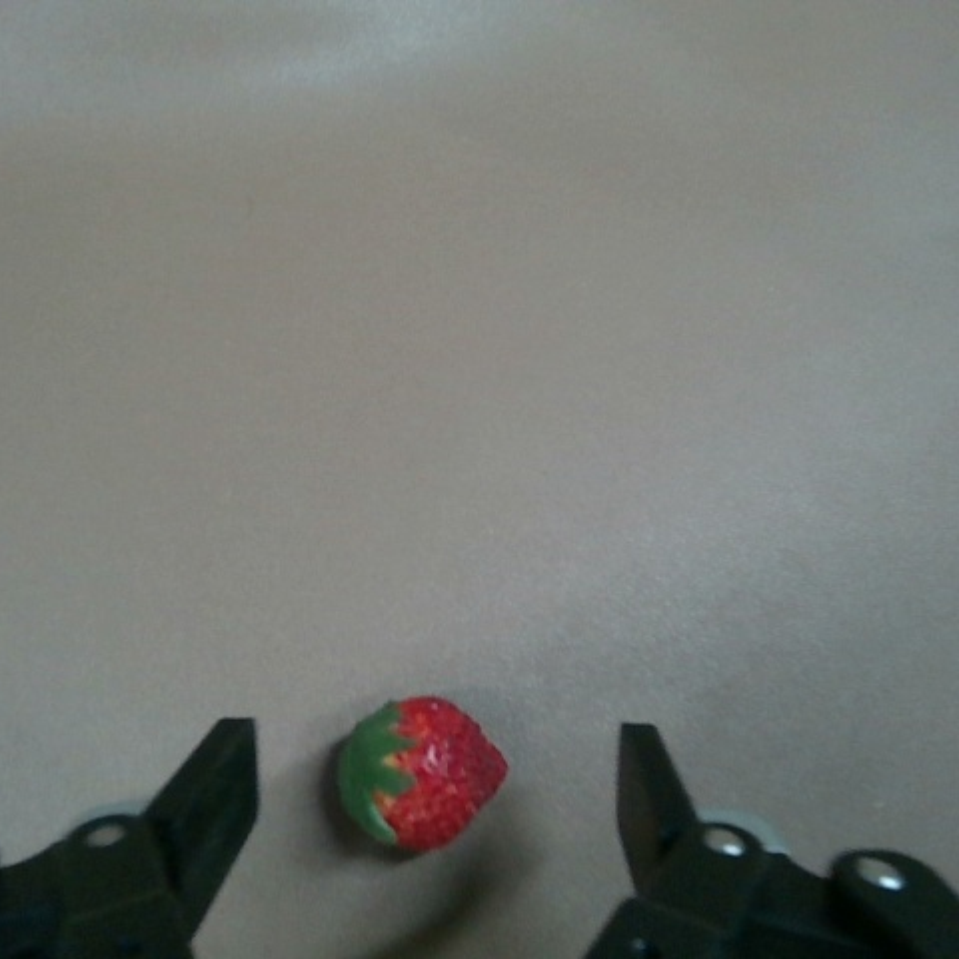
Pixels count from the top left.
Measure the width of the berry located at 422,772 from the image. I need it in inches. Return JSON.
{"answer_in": 1.3}
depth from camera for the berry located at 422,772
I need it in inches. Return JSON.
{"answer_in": 6.4}
